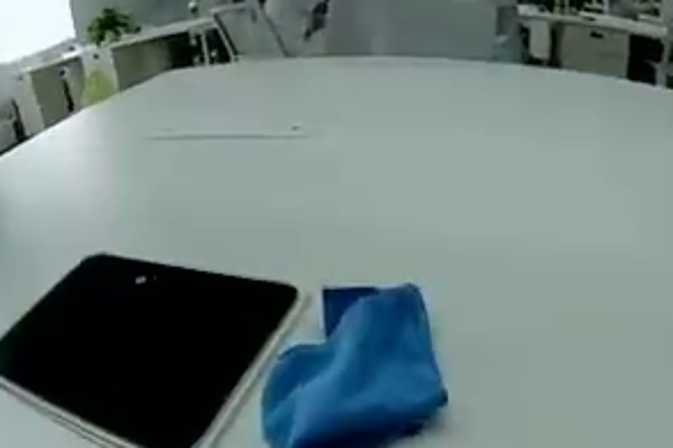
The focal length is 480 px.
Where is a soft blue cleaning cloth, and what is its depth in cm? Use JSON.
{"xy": [338, 398], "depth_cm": 23.9}
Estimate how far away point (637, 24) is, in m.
2.164
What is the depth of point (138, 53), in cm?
365.0
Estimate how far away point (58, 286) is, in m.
0.388
